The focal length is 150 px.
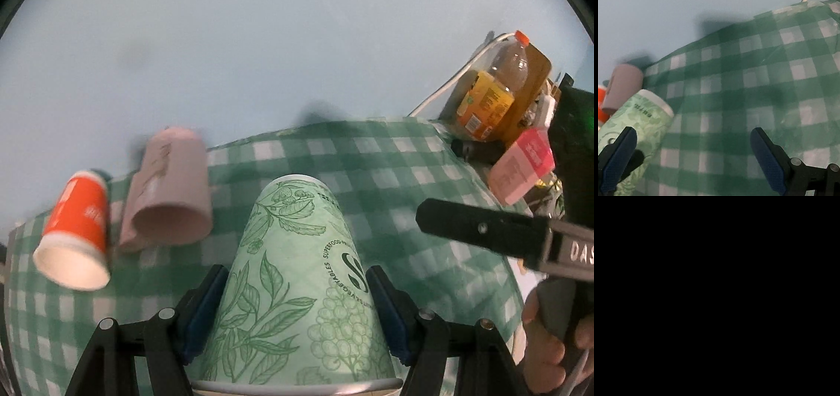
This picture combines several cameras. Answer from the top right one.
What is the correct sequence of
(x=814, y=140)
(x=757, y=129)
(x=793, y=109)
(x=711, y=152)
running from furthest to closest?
(x=711, y=152), (x=793, y=109), (x=814, y=140), (x=757, y=129)

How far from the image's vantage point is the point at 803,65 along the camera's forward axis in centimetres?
18.6

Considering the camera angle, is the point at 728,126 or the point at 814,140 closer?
the point at 814,140

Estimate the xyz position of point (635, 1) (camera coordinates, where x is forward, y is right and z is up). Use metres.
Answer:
(0.172, -0.118, 0.143)

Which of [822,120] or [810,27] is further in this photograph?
[810,27]

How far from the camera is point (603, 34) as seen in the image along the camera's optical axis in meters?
0.21

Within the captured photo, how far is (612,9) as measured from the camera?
0.17 m

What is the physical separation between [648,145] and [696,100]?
0.10 metres

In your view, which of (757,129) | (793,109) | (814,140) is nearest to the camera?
(757,129)

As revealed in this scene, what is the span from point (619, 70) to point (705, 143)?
20.9cm

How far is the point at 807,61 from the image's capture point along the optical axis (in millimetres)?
185

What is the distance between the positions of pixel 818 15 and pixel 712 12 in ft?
0.59

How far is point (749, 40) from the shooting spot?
0.23 metres

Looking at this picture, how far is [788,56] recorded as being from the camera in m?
0.20

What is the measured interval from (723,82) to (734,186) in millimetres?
146

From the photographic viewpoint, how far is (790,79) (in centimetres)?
18.9

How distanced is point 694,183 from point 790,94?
0.568 ft

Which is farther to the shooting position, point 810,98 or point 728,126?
point 728,126

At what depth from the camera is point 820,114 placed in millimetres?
159

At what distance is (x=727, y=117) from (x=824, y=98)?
0.436ft

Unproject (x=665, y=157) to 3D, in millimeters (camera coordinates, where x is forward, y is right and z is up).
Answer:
(223, -81, -95)

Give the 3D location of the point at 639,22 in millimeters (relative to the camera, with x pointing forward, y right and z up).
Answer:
(210, -128, 126)

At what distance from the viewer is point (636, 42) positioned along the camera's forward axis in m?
0.25
